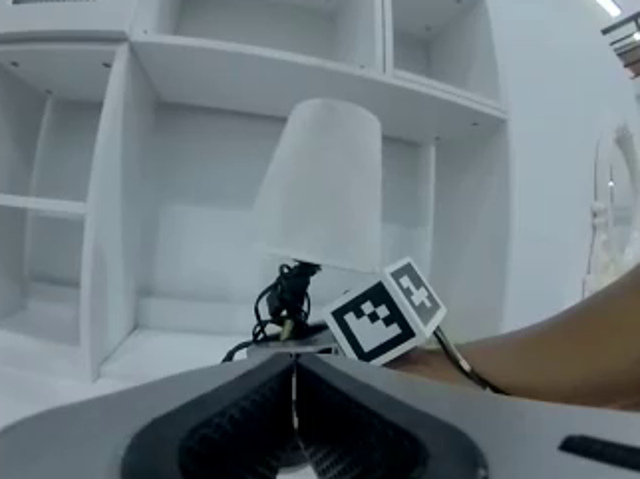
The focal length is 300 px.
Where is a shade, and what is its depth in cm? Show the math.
Position in the image: (319, 205)
Opposite edges: (318, 100), (318, 263)
Apparent size = 263 − 100 = 163 px
Real size ≈ 15.1 cm
Distance = focal length × real size ÷ apparent size = 300 × 15.1 ÷ 163 = 27.8 cm
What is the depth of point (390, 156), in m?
0.721
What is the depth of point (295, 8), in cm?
68.5
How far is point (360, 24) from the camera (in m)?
0.520
